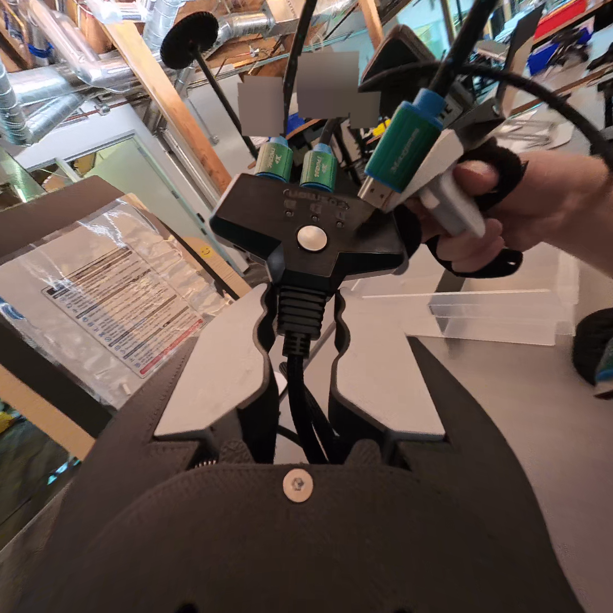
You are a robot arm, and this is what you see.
**Question:** Report the depth value at the spot at x=607, y=329. Reply in plain English.
**Answer:** It's 11.7 inches away.

**Question:** What's the spatial distance between the spot at x=607, y=329 and the spot at x=80, y=92? Reply in plain English.
**Answer:** Somewhere around 165.9 inches.

**Question:** Estimate the camera's range to the spot at x=80, y=92. Reply in plain English.
**Answer:** Estimated at 104.5 inches.

**Question:** please estimate depth for the spot at x=568, y=19
Reply in plain English.
**Answer:** The depth is 93.3 inches.

**Question:** The spot at x=494, y=317 — depth? Reply in plain English.
**Answer:** Estimated at 13.5 inches.

